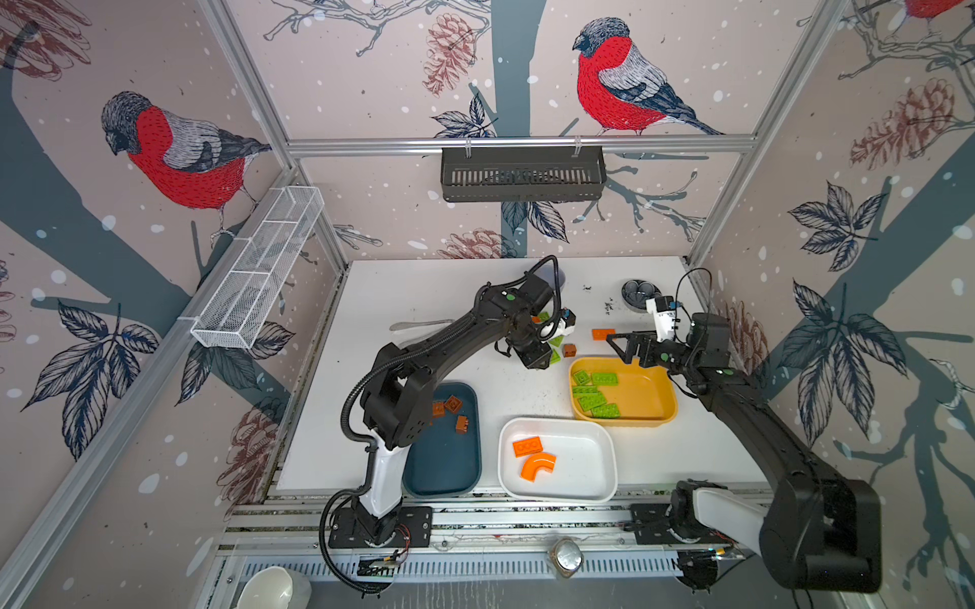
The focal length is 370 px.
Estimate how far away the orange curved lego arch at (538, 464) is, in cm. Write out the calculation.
True span ≈ 8.9 cm
Edge pixels: (520, 472), (557, 457)
Span in pixels = √((557 − 520)² + (472 − 457)²) = 40 px
Distance = focal length × true span / span in pixels = 370 × 8.9 / 40 = 82.3 cm
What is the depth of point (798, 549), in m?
0.401
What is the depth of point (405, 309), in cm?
112.7
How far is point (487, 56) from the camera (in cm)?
84.7
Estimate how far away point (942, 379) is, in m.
0.552
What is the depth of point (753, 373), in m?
1.000
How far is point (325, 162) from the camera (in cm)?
102.6
